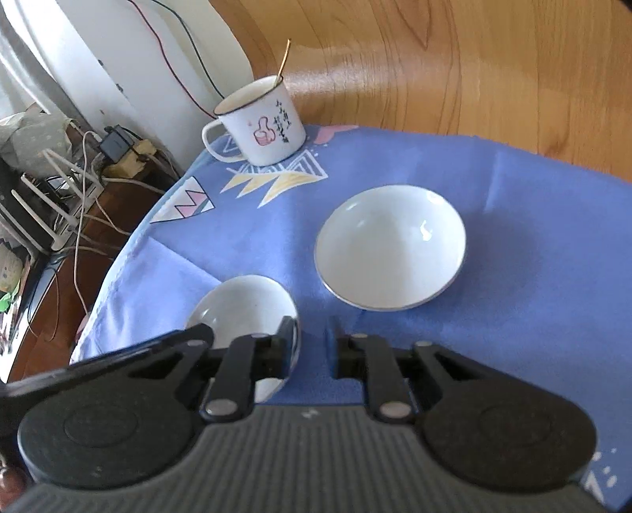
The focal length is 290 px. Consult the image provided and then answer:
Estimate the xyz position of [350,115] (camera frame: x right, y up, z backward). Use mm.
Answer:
(51, 173, -338)

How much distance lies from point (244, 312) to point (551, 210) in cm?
24.6

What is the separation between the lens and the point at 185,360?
0.246 feet

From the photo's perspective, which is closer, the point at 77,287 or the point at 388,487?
the point at 388,487

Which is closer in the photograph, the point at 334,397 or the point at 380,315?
the point at 334,397

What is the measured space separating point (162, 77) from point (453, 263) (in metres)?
0.559

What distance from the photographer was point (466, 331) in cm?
15.5

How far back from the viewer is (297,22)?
11.63 inches

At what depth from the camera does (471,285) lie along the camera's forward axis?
6.72 inches

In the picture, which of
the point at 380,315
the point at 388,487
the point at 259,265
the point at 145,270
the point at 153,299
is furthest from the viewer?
the point at 145,270

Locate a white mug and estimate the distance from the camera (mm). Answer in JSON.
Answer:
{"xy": [260, 130], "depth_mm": 306}

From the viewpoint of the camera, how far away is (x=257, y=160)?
34.0cm

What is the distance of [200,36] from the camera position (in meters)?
0.383

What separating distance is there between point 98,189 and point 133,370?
56.3 centimetres

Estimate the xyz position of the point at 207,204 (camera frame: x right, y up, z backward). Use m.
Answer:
(-0.123, 0.061, -0.340)

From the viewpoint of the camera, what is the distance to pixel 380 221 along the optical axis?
0.193 meters

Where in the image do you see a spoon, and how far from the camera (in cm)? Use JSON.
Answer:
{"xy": [284, 59], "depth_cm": 29.1}

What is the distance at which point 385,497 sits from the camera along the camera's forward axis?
0.108 ft

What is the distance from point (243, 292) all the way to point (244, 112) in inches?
8.09
